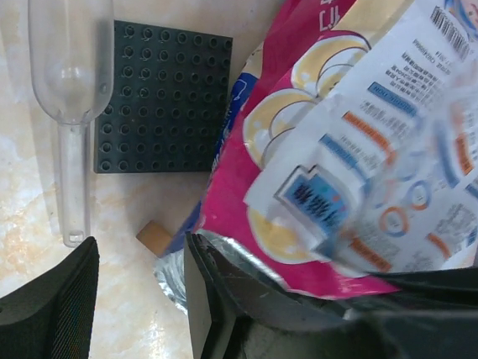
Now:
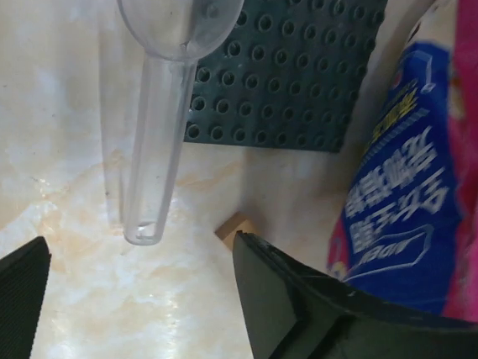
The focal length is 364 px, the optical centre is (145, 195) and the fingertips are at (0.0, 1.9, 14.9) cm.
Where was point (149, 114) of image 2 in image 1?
[63, 160]
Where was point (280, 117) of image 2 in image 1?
[167, 151]
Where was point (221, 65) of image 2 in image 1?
[119, 121]
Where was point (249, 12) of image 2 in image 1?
[132, 87]
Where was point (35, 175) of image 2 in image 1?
out of view
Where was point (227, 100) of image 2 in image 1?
[126, 143]
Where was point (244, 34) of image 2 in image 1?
[131, 100]
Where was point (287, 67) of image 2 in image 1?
[165, 118]
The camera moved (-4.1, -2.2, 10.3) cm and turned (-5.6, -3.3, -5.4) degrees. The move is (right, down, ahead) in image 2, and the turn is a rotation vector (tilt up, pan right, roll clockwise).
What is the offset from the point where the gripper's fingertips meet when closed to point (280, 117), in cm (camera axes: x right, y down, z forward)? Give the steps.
Match in image 1: (167, 151)
Lens distortion: small
Without the rotation = (167, 151) rotated by (5.6, 3.3, 5.4) degrees = (195, 117)
Shift in x = 195 - 280 = -85 px
Pixels from centre = 195 - 145 = 50 px
Depth = (focal length * move right - pixels from centre * move ahead) / shift = (364 * (-4.1) - 50 * 10.3) / (-85) = (-1492.4 - 515) / (-85) = -2007.4 / (-85) = 23.6 cm
Right of the camera = (x - centre x) * depth / focal length = (280 - 145) * 23.6 / 364 = 8.8 cm
Down from the camera = (y - centre y) * depth / focal length = (117 - 195) * 23.6 / 364 = -5.1 cm
Offset = (right, down, depth) - fingertips = (8.8, -5.1, 23.6) - (0.0, 1.9, 14.9) = (8.8, -7.0, 8.7) cm
Between the fingers? no
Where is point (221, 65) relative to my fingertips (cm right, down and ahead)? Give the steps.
Match in image 1: (119, 121)
Lens distortion: small
Without the rotation = (119, 121) rotated by (5.6, 3.3, 5.4) degrees = (149, 82)
Shift in x = 149 - 221 = -72 px
Pixels from centre = 149 - 145 = 4 px
Depth = (focal length * move right - pixels from centre * move ahead) / shift = (364 * (-4.1) - 4 * 10.3) / (-72) = (-1492.4 - 41.2) / (-72) = -1533.6 / (-72) = 21.3 cm
Right of the camera = (x - centre x) * depth / focal length = (221 - 145) * 21.3 / 364 = 4.4 cm
Down from the camera = (y - centre y) * depth / focal length = (65 - 195) * 21.3 / 364 = -7.6 cm
Offset = (right, down, depth) - fingertips = (4.4, -7.6, 21.3) - (0.0, 1.9, 14.9) = (4.4, -9.5, 6.4) cm
Between the fingers? no
